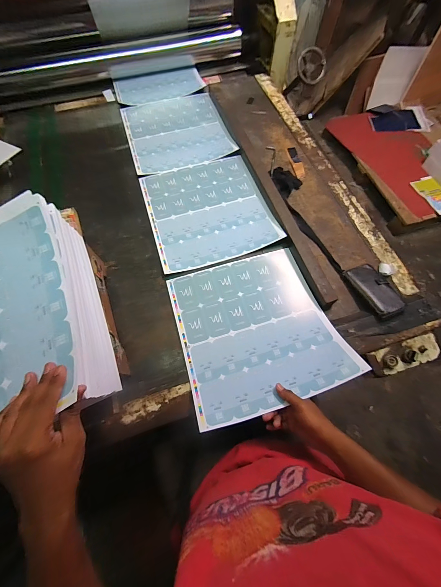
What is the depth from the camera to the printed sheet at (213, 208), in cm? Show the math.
Edge pixels: (162, 267), (286, 234)
Real size across the view ≈ 40.1 cm
Size in the image = sqrt((286 - 162)^2 + (267 - 234)^2) = 128 px
Focal length ≈ 250 px
Distance from the camera = focal length * real size / size in the image = 250 * 40.1 / 128 = 78.3 cm
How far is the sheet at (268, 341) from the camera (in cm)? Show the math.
Edge pixels: (196, 416), (371, 368)
Real size across the view ≈ 43.7 cm
Size in the image = sqrt((371 - 196)^2 + (416 - 368)^2) = 181 px
Distance from the camera = focal length * real size / size in the image = 250 * 43.7 / 181 = 60.4 cm
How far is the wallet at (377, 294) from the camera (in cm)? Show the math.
Edge pixels: (364, 264), (386, 318)
Real size across the view ≈ 15.1 cm
Size in the image = sqrt((386 - 364)^2 + (318 - 264)^2) = 58 px
Distance from the camera = focal length * real size / size in the image = 250 * 15.1 / 58 = 65.1 cm
